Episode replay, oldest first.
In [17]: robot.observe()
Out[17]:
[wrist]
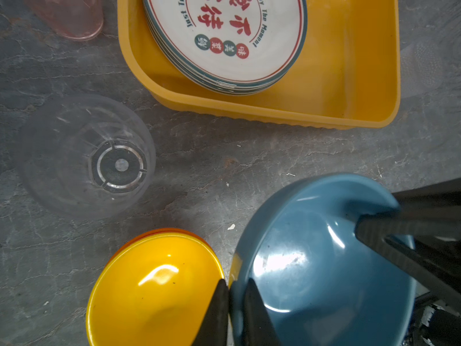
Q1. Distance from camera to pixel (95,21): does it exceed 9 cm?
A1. yes

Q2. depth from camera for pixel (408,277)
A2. 11.5 cm

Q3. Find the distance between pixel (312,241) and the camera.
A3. 13.1 cm

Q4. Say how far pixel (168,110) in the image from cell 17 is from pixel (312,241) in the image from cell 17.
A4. 21.1 cm

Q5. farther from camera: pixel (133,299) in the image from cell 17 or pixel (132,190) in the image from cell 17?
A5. pixel (132,190) in the image from cell 17

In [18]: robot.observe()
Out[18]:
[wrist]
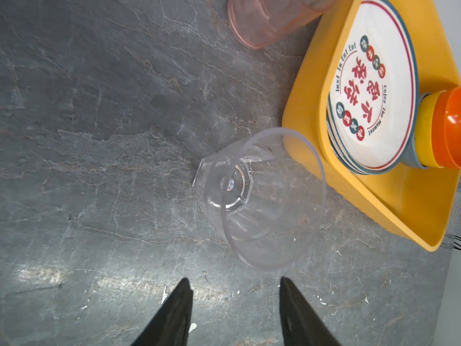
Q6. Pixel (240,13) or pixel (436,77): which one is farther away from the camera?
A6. pixel (436,77)

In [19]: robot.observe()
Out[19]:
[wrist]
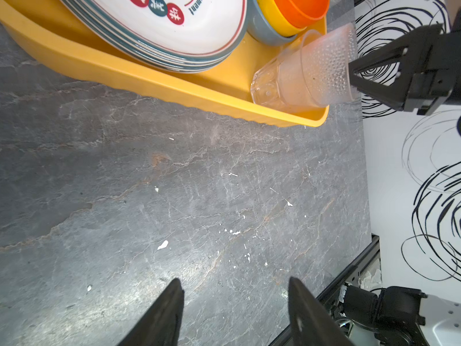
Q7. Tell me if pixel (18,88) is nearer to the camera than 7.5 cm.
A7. no

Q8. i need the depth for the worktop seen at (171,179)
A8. 21.0 cm

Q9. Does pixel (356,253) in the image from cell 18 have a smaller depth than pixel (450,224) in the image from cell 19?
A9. yes

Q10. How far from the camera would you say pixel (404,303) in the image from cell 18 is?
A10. 41.3 cm

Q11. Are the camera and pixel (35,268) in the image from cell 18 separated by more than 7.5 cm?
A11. yes

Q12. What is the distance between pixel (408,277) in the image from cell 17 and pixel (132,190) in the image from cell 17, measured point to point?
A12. 25.5 cm

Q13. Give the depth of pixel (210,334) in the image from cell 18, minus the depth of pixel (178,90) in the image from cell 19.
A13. 6.0 cm

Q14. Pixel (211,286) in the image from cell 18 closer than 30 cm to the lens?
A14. yes

